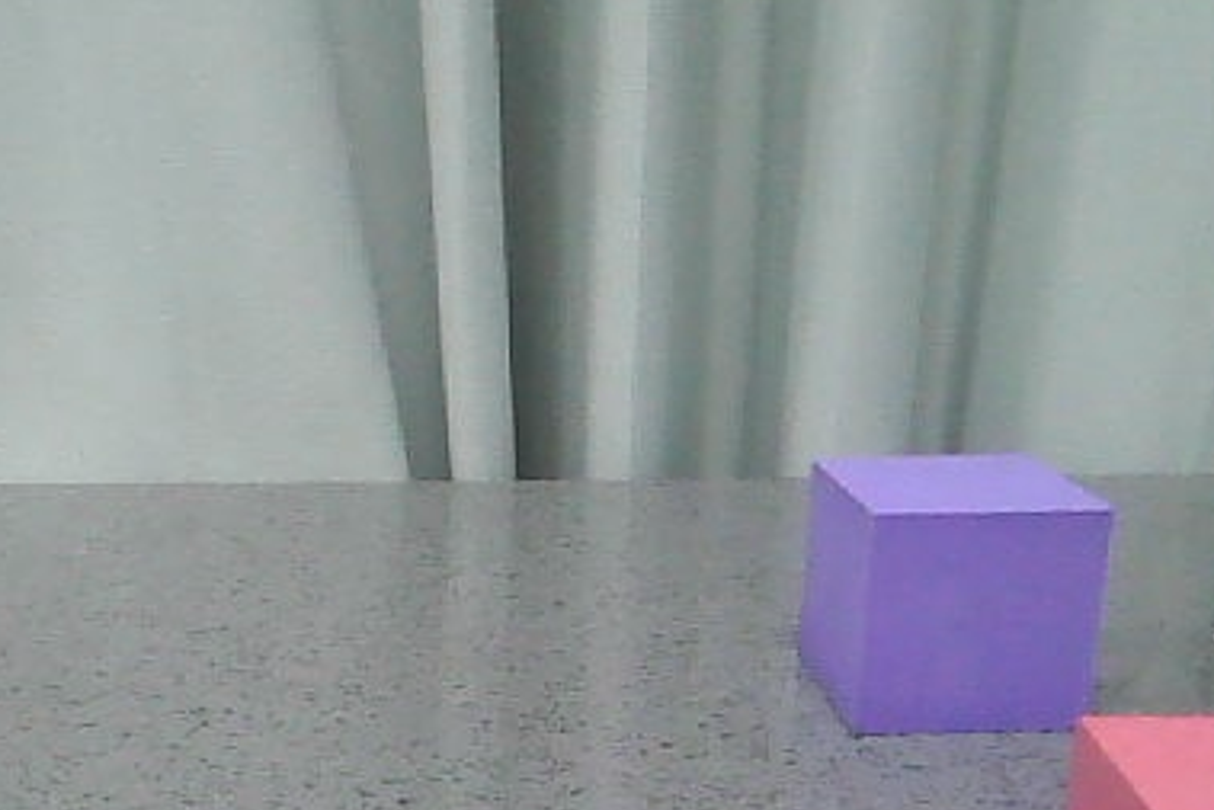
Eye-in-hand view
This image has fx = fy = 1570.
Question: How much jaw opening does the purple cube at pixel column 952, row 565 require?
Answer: 3.1 in

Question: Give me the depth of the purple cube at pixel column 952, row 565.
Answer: 15.4 in

